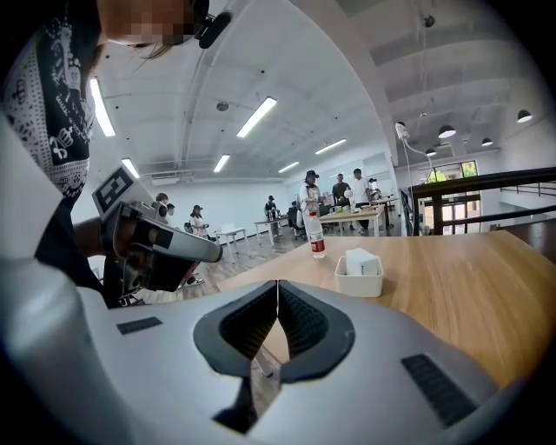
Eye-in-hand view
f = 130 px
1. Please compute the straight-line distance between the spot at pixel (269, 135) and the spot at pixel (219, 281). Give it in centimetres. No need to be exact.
446
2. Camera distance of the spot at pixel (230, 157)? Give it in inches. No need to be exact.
192
